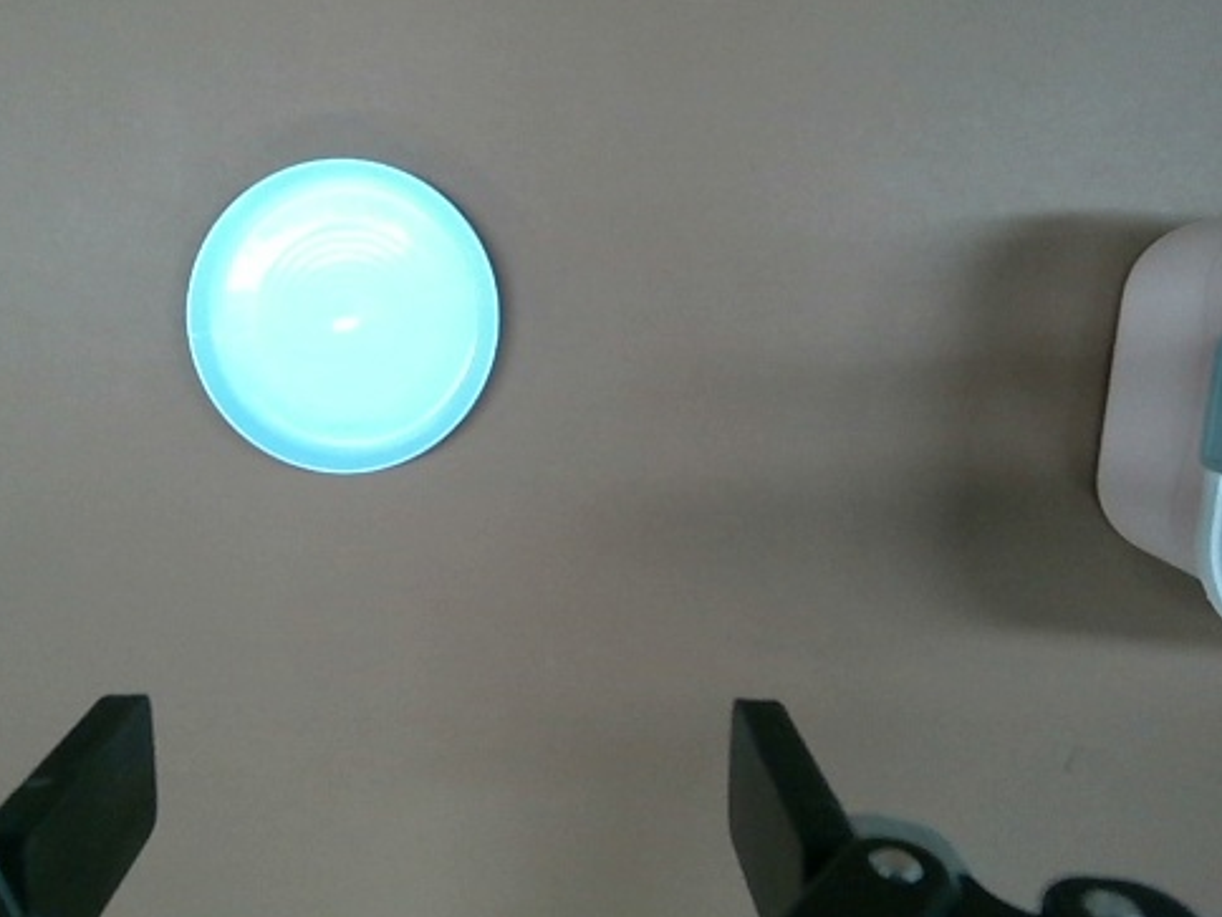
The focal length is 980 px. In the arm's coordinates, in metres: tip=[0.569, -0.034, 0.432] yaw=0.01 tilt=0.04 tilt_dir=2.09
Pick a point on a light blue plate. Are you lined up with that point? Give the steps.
Light blue plate: pixel (339, 296)
Spot straight below the gripper: (501, 446)
Gap right in the picture ~ -0.095 m
Gap up in the picture ~ 0.094 m
Picture right, in the arm's axes = (cos(yaw), sin(yaw)) = (cos(0.01), sin(0.01)) = (1.000, 0.010)
Picture up, in the arm's axes = (-sin(yaw), cos(yaw)) = (-0.010, 1.000)
Move = gap right * picture right + gap up * picture up = -0.095 * (1.000, 0.010) + 0.094 * (-0.010, 1.000) = (-0.096, 0.093) m
New position = tip + move = (0.569, -0.034) + (-0.096, 0.093) = (0.473, 0.059) m
Length of the move = sqrt((-0.096)**2 + 0.093**2) = 0.134 m
Lined up (within 0.02 m)? 0.134 >= 0.02, so no
